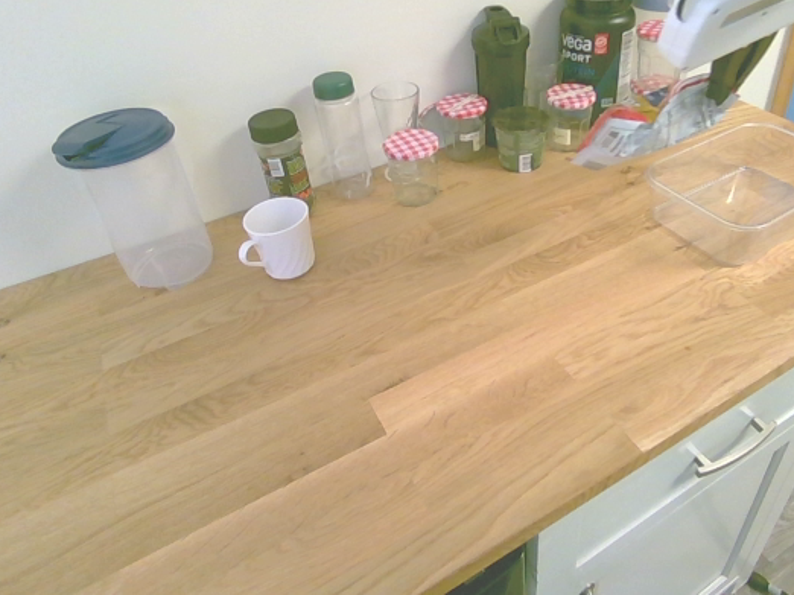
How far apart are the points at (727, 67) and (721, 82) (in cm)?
2.5
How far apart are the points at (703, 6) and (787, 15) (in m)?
0.11
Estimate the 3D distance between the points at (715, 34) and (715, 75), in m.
0.12
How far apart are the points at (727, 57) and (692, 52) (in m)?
0.10
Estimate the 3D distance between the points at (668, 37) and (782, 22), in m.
0.11
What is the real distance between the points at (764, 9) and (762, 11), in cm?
0.2
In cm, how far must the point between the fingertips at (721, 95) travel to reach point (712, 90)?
1.2
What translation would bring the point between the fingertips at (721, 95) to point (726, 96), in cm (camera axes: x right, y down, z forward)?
-0.3, 0.5, -1.7
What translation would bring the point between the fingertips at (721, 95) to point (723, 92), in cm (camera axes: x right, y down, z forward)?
-0.7, 0.1, -2.0
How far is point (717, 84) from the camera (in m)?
0.60
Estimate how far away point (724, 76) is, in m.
0.58
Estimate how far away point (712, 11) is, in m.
0.46
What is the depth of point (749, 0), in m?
0.47
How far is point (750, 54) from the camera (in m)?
0.55
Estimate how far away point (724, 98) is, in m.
0.60
